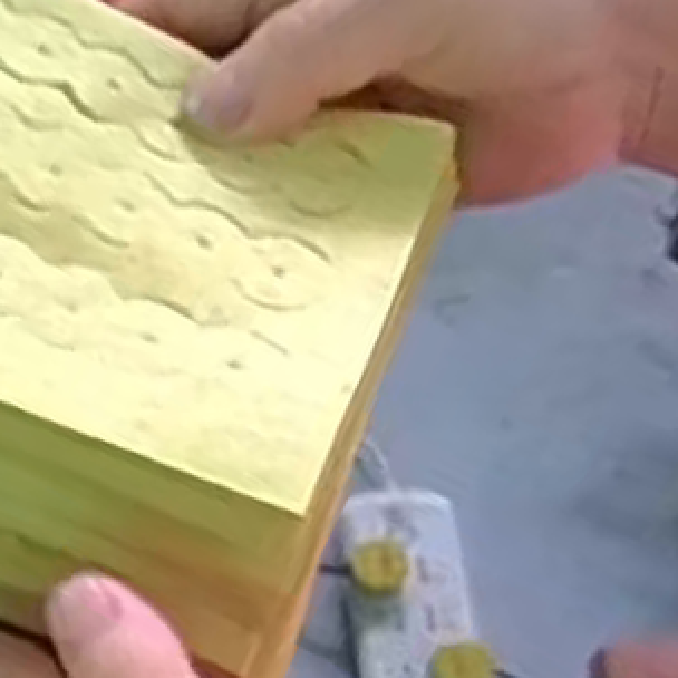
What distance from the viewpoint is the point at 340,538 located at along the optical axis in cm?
136.1

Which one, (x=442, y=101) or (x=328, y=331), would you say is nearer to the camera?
(x=328, y=331)

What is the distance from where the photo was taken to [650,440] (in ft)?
5.043

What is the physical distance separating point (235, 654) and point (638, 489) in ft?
3.814

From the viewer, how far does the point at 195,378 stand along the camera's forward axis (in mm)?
336

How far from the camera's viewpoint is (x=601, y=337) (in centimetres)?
159.1

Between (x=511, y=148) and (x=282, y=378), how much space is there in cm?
10.2

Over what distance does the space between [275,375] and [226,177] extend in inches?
2.36

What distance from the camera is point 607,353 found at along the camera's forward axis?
1590mm

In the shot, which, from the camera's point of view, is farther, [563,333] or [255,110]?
[563,333]

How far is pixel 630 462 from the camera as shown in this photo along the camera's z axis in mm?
1517

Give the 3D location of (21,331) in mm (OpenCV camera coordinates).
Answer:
(-65, -2, 336)

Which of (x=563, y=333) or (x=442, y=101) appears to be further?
(x=563, y=333)

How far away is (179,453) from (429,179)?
0.100m

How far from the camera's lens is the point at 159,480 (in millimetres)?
324

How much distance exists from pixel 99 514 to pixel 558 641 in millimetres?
1076

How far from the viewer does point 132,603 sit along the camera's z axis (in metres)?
0.309

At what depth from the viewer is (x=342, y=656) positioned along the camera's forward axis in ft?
4.410

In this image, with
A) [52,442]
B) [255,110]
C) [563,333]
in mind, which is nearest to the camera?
[52,442]

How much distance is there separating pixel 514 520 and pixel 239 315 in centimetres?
111.1

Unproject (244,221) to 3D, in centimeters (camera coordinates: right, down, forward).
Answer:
(-2.1, -2.6, 37.1)

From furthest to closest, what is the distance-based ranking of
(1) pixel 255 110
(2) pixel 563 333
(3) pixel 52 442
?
(2) pixel 563 333
(1) pixel 255 110
(3) pixel 52 442

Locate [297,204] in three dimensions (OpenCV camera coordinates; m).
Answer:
(-0.009, -0.030, 0.376)
